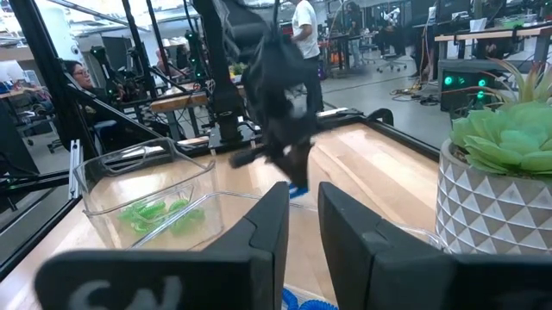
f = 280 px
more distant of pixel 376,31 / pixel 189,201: Pixel 376,31.
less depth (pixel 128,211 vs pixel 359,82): Pixel 128,211.
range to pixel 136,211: 0.341m.
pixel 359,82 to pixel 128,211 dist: 4.475m.
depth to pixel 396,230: 0.067m.
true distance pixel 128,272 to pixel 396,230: 0.058m.
